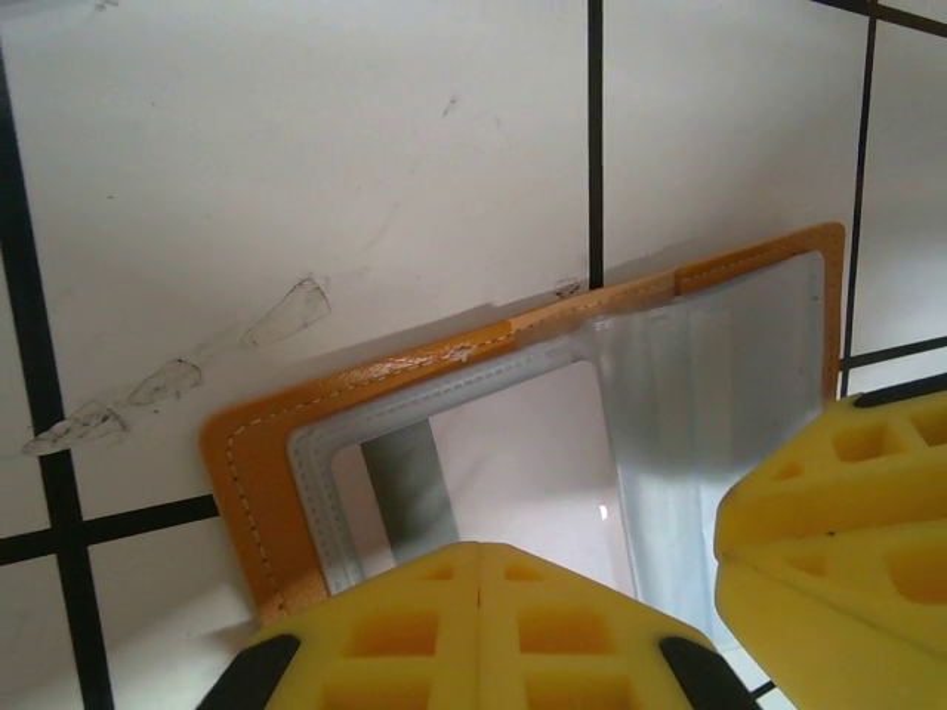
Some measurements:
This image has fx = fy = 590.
<question>Where does the card holder at (284, 514) sit laterally compared with the fingertips?
A) 3.2 cm right B) 3.2 cm left</question>
<answer>B</answer>
<question>How deep is the card holder at (284, 514) relative to the fingertips, in the gripper's pointing direction?</question>
<answer>0.5 cm.</answer>
<question>Find the gripper-frame vertical offset from the pointing axis to the card holder at (284, 514).</question>
<answer>0.7 cm up.</answer>
